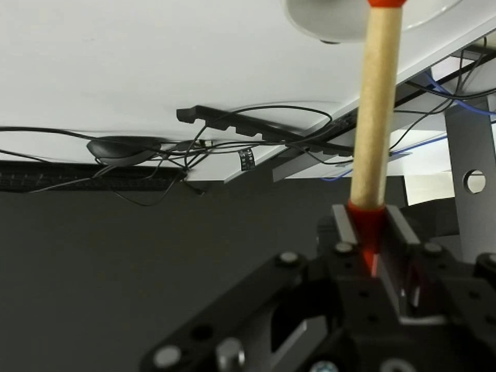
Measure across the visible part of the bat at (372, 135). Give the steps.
True size ~ 1.3 cm
Edge pixels: (355, 134), (389, 137)
Apparent size = sqrt((389 - 355)**2 + (137 - 134)**2) = 34 px
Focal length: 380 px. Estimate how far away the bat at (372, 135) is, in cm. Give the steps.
Depth = focal length * true size / apparent size = 380 * 1.3 / 34 = 14.5 cm
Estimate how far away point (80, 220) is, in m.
0.921
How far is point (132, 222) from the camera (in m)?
0.981
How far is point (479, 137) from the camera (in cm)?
61.2
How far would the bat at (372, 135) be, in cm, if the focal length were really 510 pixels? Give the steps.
Depth = focal length * true size / apparent size = 510 * 1.3 / 34 = 19.5 cm
